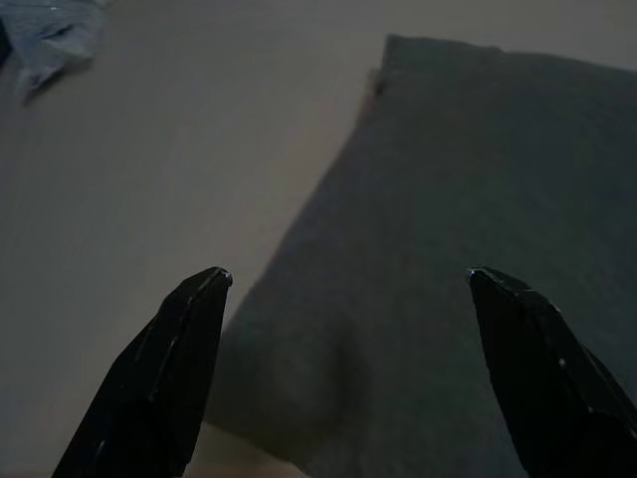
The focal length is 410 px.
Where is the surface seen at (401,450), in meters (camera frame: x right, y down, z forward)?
(0.043, 0.116, 0.217)

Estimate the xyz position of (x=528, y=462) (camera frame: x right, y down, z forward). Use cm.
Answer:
(4.0, 4.4, 7.8)

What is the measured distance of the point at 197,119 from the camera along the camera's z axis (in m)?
0.532

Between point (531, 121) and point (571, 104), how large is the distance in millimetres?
38

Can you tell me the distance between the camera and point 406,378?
228 mm

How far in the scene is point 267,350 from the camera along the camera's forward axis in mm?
278

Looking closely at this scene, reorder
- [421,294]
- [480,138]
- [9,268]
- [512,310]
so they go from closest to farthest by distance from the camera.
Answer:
1. [512,310]
2. [421,294]
3. [480,138]
4. [9,268]

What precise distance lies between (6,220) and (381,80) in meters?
0.502

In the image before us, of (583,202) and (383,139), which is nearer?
(583,202)

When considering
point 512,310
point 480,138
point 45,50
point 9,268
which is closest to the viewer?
point 512,310

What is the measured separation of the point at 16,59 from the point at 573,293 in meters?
0.890

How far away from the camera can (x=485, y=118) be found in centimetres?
30.3

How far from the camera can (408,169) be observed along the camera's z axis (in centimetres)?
29.2

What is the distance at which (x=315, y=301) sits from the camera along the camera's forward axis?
0.891 ft

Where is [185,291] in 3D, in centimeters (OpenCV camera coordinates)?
(-3.1, 1.2, 9.1)

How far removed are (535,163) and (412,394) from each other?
6.80 inches

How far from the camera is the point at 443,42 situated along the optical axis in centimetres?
38.5

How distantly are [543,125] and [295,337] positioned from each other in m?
0.232

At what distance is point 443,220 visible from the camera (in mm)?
260

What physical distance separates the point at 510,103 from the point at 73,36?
68.4 centimetres

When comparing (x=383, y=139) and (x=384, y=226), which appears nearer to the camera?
(x=384, y=226)

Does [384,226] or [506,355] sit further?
[384,226]

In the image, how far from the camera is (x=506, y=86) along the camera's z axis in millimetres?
322
